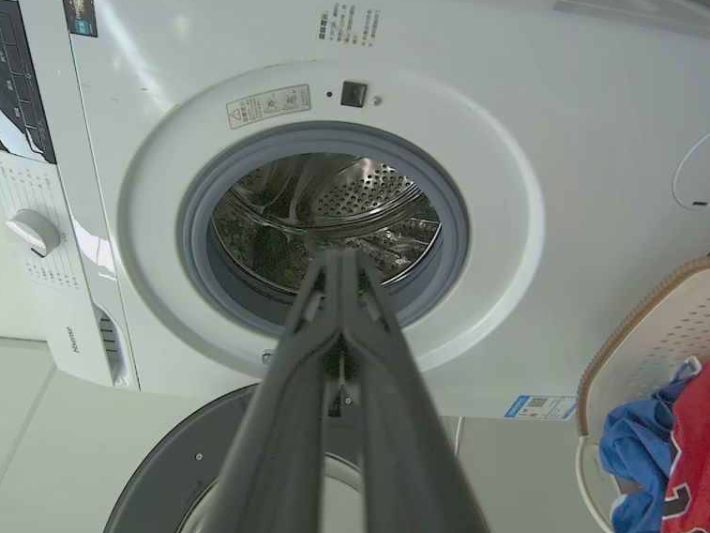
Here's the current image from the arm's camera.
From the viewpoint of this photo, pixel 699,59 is 399 millimeters away.
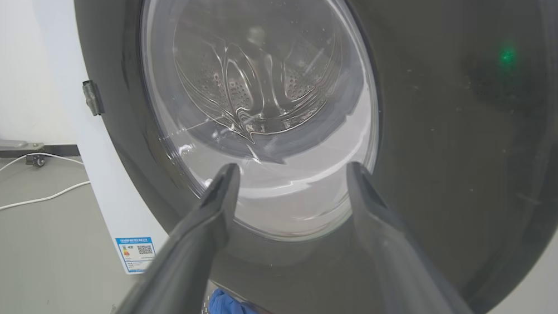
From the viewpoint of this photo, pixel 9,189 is 925 millimeters away.
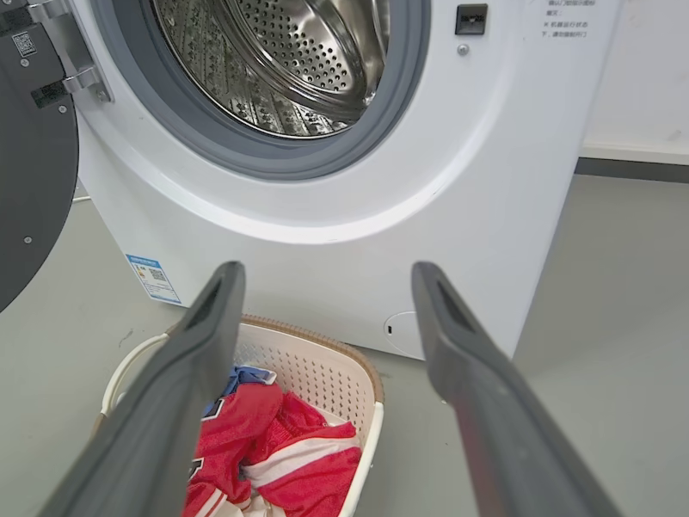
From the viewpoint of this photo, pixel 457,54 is 347 millimeters away.
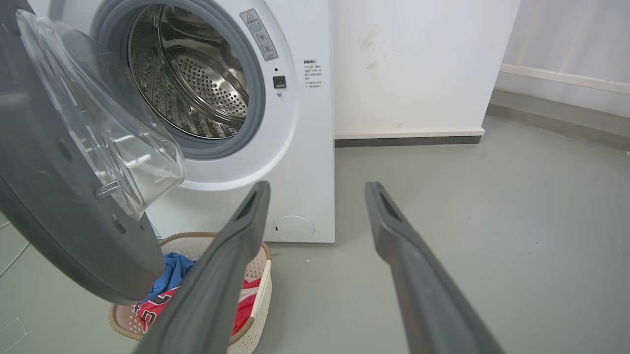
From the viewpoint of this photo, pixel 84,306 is 624 millimeters away.
